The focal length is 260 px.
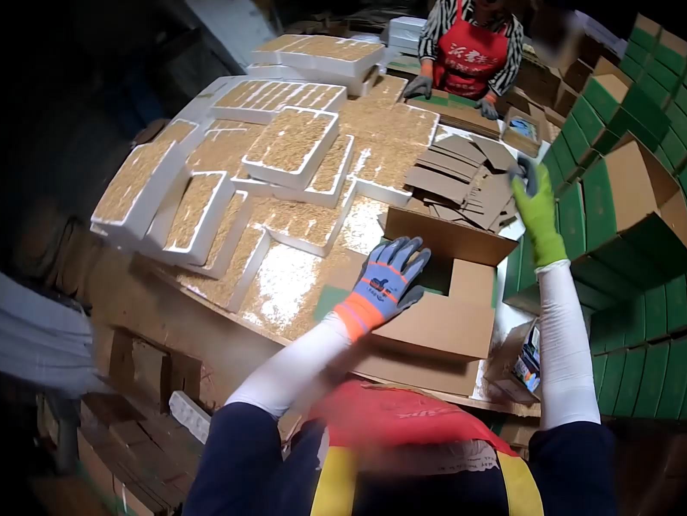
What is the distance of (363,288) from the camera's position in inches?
16.47

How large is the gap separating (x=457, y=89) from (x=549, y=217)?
1.104 metres

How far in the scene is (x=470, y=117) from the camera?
919 millimetres

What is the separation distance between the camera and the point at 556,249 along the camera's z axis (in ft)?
0.929

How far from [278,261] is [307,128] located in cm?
37.7

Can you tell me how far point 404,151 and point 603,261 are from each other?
0.668 meters

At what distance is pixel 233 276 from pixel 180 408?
852 mm

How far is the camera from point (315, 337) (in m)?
0.380

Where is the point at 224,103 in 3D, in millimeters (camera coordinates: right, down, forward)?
(-505, -638, 878)

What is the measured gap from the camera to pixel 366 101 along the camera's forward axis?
36.25 inches

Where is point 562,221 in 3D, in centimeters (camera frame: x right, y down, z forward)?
(48.7, -8.3, 43.4)

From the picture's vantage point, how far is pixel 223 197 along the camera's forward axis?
0.614 m

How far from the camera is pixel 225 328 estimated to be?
1.739m

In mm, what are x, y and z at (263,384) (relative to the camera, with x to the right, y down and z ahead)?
(-113, 174, 323)

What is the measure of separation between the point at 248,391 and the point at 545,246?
1.506 feet

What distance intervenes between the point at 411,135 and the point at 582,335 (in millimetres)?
801

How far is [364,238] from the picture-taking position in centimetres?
75.2

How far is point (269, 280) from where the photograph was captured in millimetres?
713
